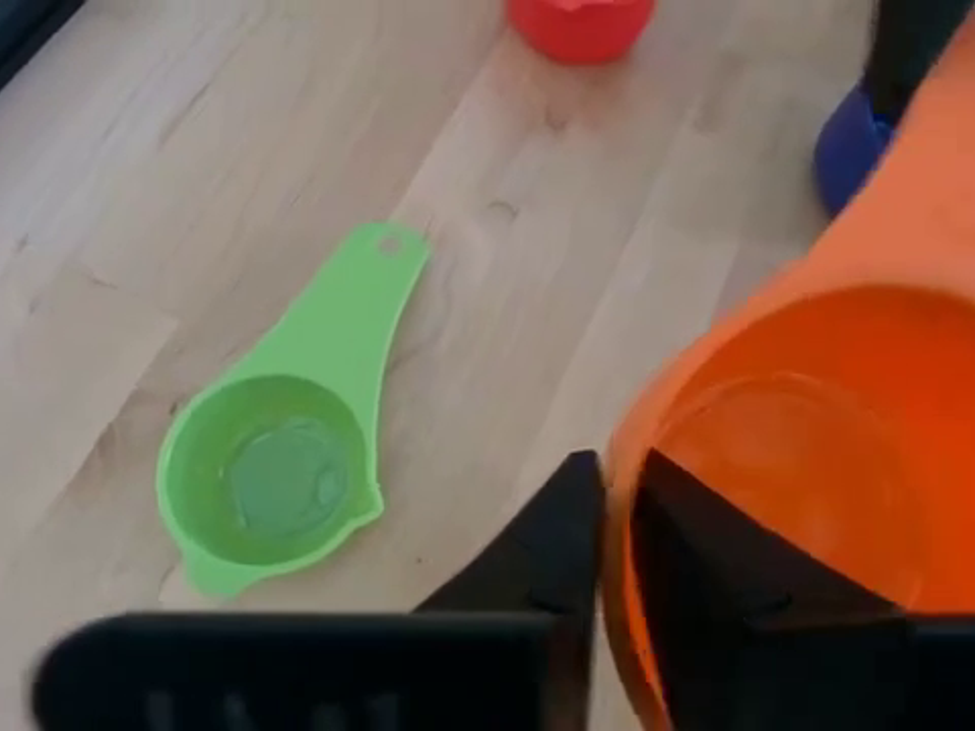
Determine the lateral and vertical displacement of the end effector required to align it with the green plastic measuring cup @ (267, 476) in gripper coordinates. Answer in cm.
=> 11.2 cm left and 5.8 cm down
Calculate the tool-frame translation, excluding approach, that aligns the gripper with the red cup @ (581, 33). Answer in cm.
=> 0.1 cm right and 9.7 cm up
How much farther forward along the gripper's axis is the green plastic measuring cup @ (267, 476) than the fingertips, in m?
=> 0.108 m
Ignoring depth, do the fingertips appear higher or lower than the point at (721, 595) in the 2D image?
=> higher
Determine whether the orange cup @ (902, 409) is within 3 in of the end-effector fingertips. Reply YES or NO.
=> YES
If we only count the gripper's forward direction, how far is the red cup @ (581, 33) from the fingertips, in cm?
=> 22.1 cm
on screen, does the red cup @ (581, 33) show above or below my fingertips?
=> above
